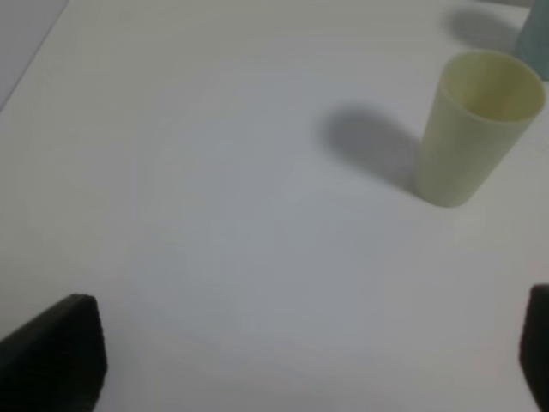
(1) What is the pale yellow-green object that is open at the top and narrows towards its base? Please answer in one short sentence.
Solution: It is a cup, or tumbler.
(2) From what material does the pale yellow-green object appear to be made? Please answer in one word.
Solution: Plastic
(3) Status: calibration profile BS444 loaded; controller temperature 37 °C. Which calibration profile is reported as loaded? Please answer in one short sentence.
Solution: The loaded calibration profile is BS444.
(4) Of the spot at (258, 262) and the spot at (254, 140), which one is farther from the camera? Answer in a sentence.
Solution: Between the spot at (254, 140) and the spot at (258, 262), the greater distance from the camera belongs to the spot at (254, 140).
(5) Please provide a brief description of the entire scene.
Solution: A pale yellow-green tumbler stands on a plain, whitish surface towards the upper right, casting a soft shadow to its left. Part of a blue-grey object is visible in the top right corner. Dark gripper fingers appear at the lower left and right edges, and most of the surface is empty.
